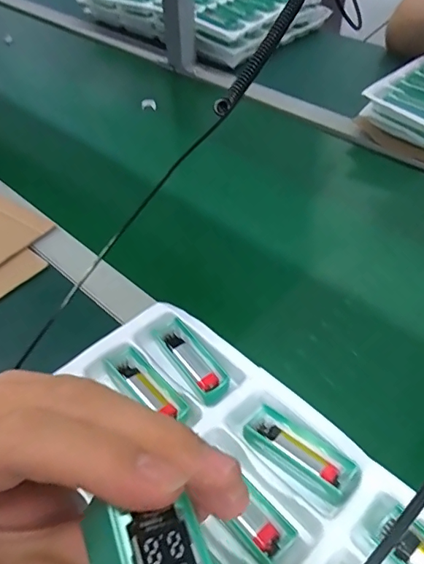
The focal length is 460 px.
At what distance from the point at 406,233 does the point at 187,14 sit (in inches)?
20.25

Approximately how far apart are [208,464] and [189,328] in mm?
281

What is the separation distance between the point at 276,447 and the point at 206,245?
1.139ft

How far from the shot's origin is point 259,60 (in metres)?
0.260

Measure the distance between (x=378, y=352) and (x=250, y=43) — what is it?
63.2 cm

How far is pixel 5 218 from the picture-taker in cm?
62.8

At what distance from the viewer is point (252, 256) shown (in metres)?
0.659

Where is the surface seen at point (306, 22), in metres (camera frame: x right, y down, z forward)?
(0.186, -0.515, 0.896)

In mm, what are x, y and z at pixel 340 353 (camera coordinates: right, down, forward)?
(116, 64, 415)

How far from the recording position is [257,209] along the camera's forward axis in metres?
0.771

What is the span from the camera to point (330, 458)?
330 mm

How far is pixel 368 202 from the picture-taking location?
707 mm

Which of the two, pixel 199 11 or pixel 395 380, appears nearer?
pixel 395 380

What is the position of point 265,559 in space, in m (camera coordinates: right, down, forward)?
(0.033, 0.171, 0.287)

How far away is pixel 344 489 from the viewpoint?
31.4cm

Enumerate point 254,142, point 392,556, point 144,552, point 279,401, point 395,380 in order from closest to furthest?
point 144,552 < point 392,556 < point 279,401 < point 395,380 < point 254,142

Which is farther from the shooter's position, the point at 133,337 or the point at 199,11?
the point at 199,11

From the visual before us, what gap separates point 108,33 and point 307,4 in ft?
1.370

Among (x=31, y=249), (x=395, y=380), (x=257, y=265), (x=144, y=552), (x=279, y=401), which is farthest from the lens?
(x=257, y=265)

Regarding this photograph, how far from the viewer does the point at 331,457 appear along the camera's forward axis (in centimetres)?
32.9

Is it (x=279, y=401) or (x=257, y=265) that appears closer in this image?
(x=279, y=401)

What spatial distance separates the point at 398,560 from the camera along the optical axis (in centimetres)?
28.6

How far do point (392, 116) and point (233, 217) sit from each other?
0.946 ft
